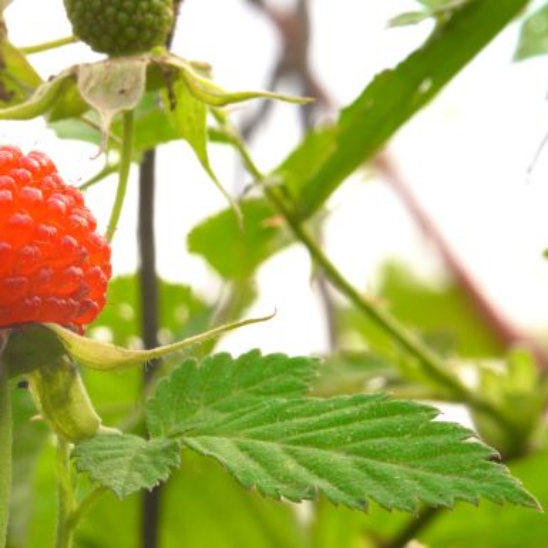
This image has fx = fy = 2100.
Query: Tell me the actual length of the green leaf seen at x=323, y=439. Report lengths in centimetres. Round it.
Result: Around 3cm.
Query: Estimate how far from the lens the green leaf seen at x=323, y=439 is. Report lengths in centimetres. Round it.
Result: Around 16cm.
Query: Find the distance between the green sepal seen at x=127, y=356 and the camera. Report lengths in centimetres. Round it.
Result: Around 16cm.
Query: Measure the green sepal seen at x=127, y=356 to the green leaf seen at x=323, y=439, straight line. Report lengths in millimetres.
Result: Around 17mm.
